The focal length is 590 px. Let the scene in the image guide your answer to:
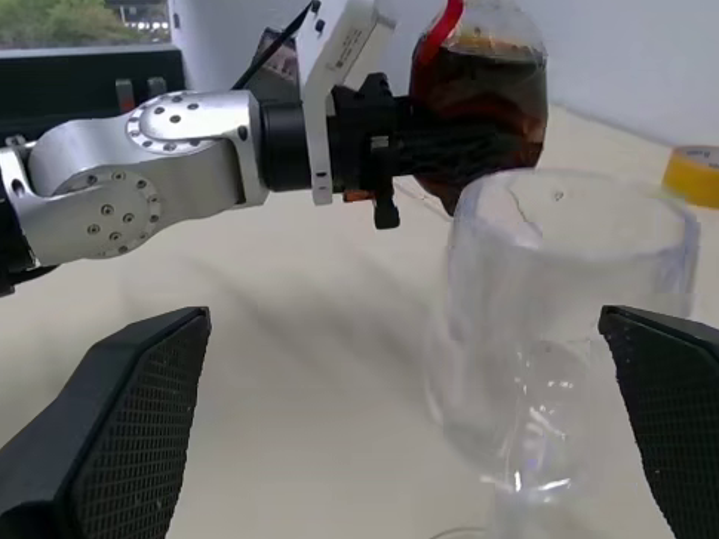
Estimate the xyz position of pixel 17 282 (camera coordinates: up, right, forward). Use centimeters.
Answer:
(-0.6, -16.9, 28.1)

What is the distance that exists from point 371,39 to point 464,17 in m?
0.045

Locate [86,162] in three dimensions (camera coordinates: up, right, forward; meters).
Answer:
(0.048, -0.123, 0.258)

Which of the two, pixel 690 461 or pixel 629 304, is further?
pixel 629 304

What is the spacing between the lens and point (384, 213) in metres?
0.308

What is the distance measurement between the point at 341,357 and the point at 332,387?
2.6 cm

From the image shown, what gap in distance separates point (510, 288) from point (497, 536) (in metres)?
0.131

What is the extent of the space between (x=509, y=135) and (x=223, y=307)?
21.5 cm

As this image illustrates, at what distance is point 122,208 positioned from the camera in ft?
0.893

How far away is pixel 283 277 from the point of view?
0.424 m

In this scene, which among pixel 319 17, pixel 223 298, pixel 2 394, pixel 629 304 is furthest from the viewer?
pixel 223 298

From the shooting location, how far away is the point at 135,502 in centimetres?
7.0

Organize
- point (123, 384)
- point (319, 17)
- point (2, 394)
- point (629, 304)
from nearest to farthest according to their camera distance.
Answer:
point (123, 384), point (629, 304), point (319, 17), point (2, 394)

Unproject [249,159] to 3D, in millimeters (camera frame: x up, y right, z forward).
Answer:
(53, -53, 280)

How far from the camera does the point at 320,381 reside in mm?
334

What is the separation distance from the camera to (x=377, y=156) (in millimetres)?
284

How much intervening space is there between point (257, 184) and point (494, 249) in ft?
0.577

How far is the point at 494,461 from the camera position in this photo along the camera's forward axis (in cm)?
16.0

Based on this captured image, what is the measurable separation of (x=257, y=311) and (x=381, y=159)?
0.154 meters

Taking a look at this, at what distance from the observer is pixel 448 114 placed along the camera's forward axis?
28.2 cm

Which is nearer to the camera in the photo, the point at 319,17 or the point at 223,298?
the point at 319,17

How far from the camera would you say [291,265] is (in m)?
0.438
